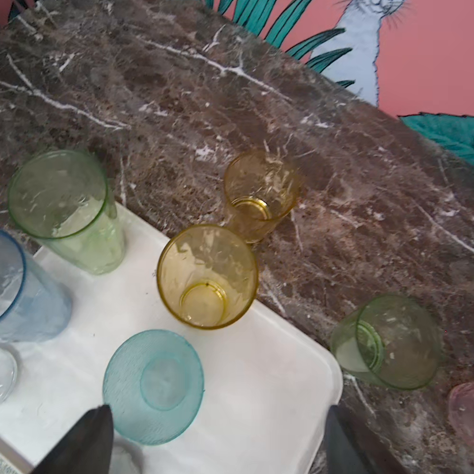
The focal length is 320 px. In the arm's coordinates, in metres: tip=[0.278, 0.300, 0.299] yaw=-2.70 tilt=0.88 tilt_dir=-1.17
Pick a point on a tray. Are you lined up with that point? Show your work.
Tray: pixel (234, 467)
Where the gripper would land, going straight down: (201, 406)
Gap right in the image ≈ 0.039 m
Gap up in the image ≈ -0.058 m
Image right, in the arm's axes = (cos(yaw), sin(yaw)) = (cos(-2.70), sin(-2.70)) = (-0.904, -0.427)
Image up, in the arm's axes = (-sin(yaw), cos(yaw)) = (0.427, -0.904)
Move = gap right * image right + gap up * image up = 0.039 * (-0.904, -0.427) + (-0.058) * (0.427, -0.904) = (-0.060, 0.036) m
New position = tip + move = (0.278, 0.300) + (-0.060, 0.036) = (0.218, 0.336) m
Distance to move = sqrt((-0.060)^2 + 0.036^2) = 0.070 m
Lined up (within 0.02 m)? 0.070 >= 0.02, so no
